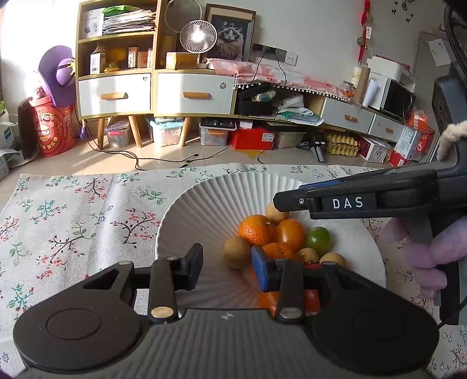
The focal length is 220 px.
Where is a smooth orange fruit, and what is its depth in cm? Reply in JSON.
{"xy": [256, 228], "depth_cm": 18.9}
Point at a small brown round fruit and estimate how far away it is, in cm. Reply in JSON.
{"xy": [237, 250], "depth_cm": 17.3}
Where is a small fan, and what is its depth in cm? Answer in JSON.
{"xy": [198, 36], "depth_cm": 83.1}
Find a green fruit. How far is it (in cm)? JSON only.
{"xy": [318, 238], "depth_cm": 19.0}
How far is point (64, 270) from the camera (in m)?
0.155
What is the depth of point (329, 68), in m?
1.164
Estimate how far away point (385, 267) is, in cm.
20.6
